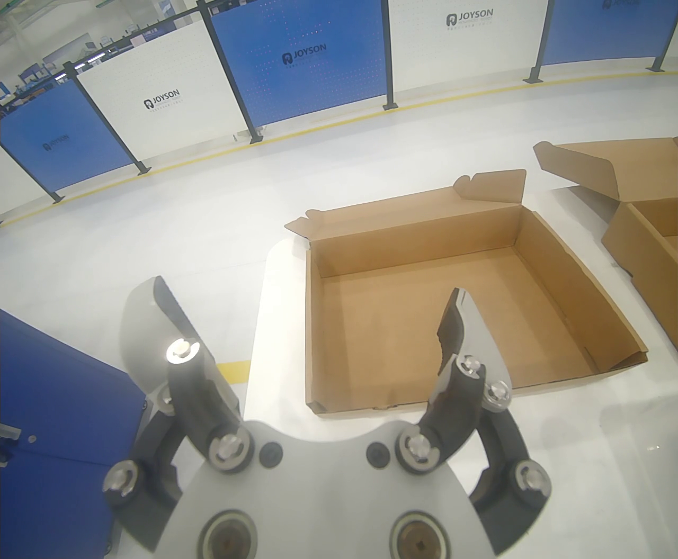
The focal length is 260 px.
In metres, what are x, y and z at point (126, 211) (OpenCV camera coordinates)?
(-2.051, -0.691, 2.480)

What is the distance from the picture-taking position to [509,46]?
217.1 cm

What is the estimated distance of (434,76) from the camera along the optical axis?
7.956ft

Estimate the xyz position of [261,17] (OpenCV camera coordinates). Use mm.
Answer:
(-572, -2254, 2021)

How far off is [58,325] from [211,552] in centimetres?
244.0

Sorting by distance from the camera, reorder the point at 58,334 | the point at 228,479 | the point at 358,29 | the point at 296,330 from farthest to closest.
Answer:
the point at 358,29 → the point at 58,334 → the point at 296,330 → the point at 228,479

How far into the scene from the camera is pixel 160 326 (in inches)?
3.27

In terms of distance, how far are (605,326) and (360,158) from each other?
7.075 feet

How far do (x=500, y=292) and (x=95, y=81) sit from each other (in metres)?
3.831

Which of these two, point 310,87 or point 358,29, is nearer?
point 358,29

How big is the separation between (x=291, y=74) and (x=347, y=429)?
3067 mm

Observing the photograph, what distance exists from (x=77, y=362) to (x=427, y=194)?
47.60 inches

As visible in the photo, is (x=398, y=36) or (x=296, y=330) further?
(x=398, y=36)

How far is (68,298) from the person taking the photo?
1.788m

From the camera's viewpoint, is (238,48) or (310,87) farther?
(310,87)

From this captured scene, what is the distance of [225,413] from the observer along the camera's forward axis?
7.3cm

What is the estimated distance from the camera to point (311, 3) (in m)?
1.955

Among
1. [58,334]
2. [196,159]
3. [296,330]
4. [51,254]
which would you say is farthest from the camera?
[196,159]

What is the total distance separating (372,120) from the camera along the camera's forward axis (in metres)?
2.557

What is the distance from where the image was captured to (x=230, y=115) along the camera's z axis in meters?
2.700

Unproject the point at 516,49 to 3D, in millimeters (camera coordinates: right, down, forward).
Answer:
(1790, -2195, 2184)

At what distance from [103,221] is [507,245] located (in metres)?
3.351

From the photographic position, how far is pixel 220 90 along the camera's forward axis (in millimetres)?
2498
